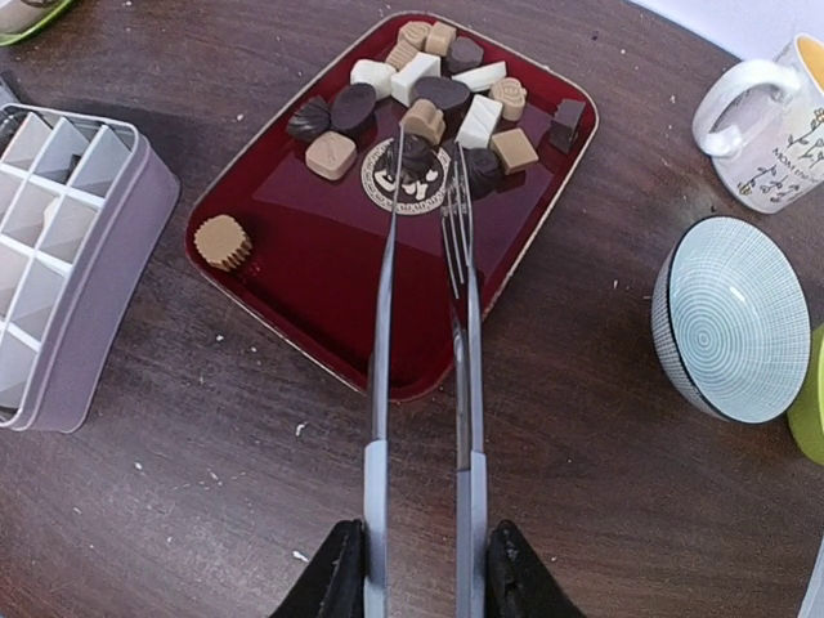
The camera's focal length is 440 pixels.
Q: Would pushing the shell-print mug @ (760, 121) away from the dark chocolate @ (310, 121) send it rightward in this image?
A: Yes.
Q: Measuring how far the shell-print mug @ (760, 121) is from the round tan chocolate @ (222, 241), with the tape's end hooked on the shell-print mug @ (760, 121), which way does the tape run across the photo: right or left?
A: Left.
Q: Would you need to subtract from the white bowl @ (730, 318)'s x-coordinate to reach the centre's x?
A: Yes.
